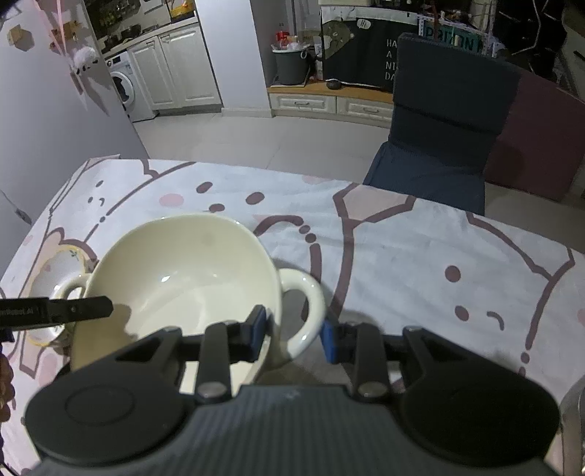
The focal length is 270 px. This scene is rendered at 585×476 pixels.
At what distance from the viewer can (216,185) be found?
37.7 cm

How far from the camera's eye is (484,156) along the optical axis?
727 millimetres

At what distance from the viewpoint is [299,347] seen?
0.12 metres

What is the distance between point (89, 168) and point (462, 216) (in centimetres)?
74.0

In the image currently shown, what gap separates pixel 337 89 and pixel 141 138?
5.824ft

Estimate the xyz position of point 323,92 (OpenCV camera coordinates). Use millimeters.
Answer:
(208, -1057, 1611)

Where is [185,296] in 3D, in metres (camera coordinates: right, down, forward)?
(-0.084, 0.037, 0.200)

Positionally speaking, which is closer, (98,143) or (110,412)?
(110,412)

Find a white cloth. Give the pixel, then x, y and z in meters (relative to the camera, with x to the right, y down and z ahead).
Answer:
[420, 256], at (0.139, 0.008, 0.274)

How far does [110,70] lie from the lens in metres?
1.81

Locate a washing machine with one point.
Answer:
(122, 87)

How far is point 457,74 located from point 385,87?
3.561 ft

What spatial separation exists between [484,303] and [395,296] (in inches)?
4.08

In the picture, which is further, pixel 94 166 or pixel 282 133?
pixel 282 133

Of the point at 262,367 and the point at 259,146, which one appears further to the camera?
the point at 259,146

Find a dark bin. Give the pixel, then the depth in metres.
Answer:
(290,63), 1.538 metres

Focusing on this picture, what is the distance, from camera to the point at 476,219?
11.40 inches

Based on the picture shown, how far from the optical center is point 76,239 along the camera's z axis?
0.36m

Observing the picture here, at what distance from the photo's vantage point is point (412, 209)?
0.31 metres

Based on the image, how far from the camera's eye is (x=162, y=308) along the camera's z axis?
0.20 metres

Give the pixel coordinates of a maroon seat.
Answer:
[540,146]
